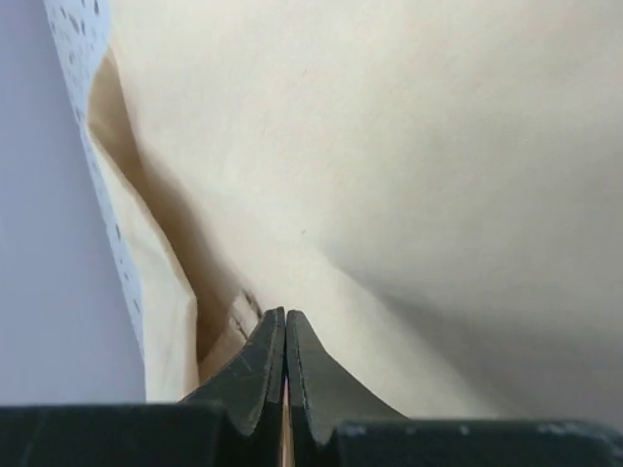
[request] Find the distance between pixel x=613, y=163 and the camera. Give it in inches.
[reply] I'd estimate 3.3 in.
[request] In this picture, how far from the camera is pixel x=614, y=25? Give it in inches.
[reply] I'd say 3.1 in.
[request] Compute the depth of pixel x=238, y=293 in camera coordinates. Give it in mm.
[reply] It's roughly 258 mm from the lens.
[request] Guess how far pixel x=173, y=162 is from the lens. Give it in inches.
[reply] Looks like 10.8 in.
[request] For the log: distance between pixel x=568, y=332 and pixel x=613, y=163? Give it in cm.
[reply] approx 3.6 cm
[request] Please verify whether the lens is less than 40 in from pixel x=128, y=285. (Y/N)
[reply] Y.
